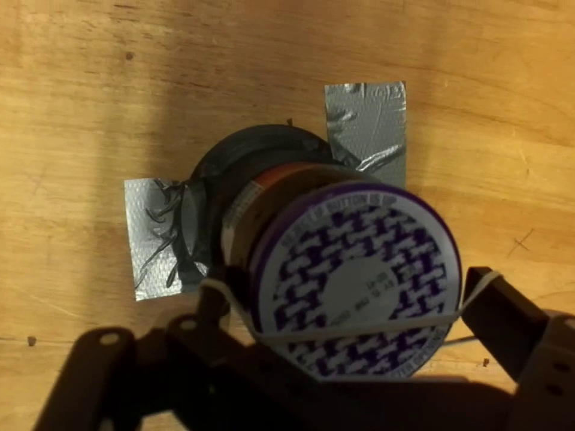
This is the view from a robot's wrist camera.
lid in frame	1.
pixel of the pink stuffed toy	Not in view.
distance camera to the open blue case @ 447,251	Not found.
